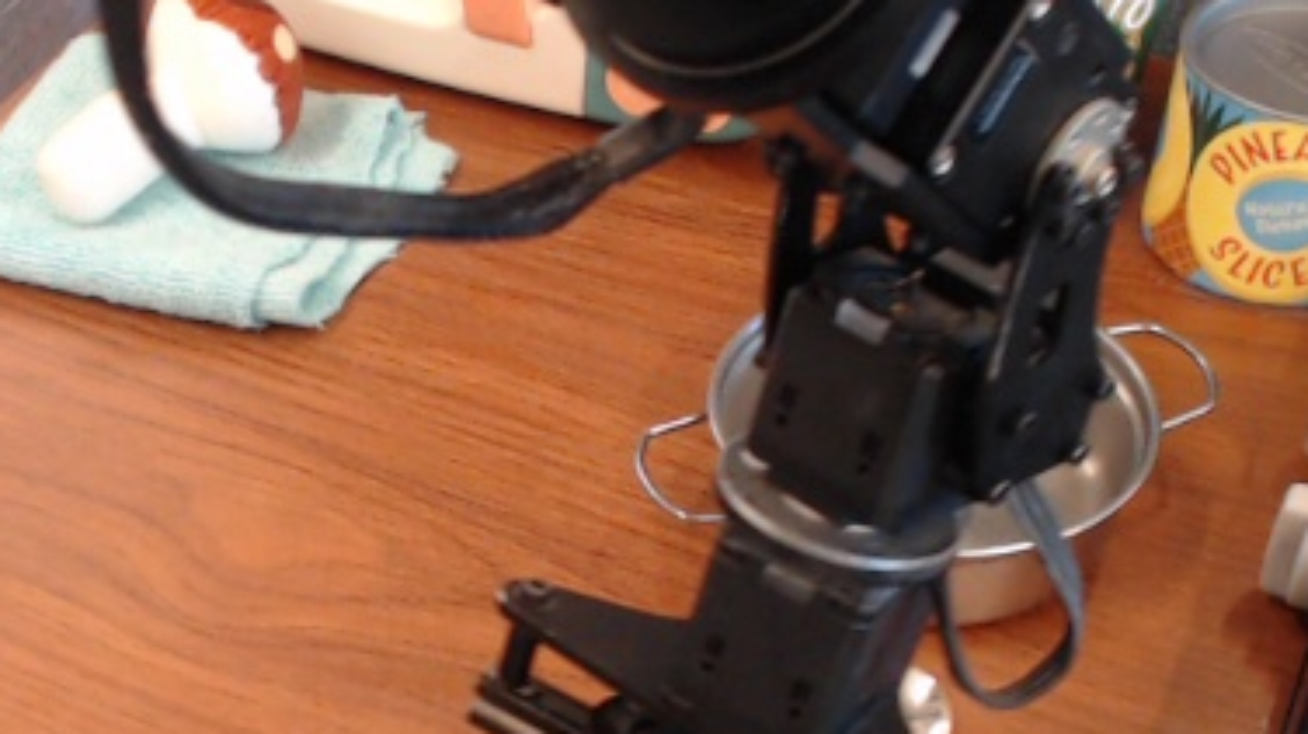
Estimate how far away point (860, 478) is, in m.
0.319
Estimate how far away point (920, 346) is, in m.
0.306
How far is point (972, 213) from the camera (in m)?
0.278
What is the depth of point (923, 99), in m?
0.268
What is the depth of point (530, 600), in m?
0.373
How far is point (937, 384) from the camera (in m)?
0.307
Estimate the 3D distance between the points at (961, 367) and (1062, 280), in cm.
1.9
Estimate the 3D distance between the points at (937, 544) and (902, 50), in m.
0.095
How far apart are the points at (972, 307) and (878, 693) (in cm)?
7.3
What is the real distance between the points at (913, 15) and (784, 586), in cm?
12.4
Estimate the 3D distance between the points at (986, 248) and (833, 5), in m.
0.072
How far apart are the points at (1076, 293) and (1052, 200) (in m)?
0.024
